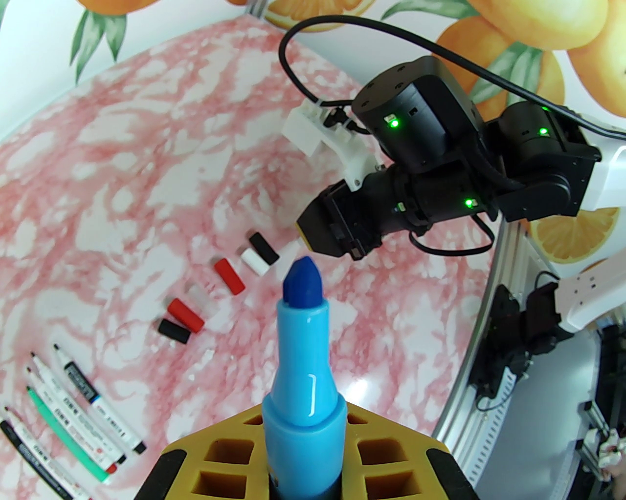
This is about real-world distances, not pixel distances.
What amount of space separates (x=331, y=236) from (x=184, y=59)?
40.2cm

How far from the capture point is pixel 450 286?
45.4 cm

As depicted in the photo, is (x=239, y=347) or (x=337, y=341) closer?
(x=239, y=347)

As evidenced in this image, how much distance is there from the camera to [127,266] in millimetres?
303

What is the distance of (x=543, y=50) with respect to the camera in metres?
0.354

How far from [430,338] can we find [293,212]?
24.4cm

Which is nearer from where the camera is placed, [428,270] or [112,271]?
[112,271]

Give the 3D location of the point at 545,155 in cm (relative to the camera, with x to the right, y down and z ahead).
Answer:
(14.8, -5.9, 15.3)

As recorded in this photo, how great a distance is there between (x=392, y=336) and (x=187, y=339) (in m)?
0.240

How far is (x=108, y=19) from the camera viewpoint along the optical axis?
32.4 centimetres

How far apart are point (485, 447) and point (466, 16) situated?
70.4 cm

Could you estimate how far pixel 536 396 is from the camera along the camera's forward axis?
1.457 feet

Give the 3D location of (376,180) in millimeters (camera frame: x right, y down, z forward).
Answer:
(60, -58, 264)

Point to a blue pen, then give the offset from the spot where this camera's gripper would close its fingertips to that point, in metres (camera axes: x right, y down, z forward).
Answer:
(301, 342), offset (0.005, -0.032, -0.044)

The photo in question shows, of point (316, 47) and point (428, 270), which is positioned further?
point (316, 47)

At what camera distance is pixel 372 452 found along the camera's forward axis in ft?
0.227

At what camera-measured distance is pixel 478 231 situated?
0.535 meters

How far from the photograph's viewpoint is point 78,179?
0.312 m
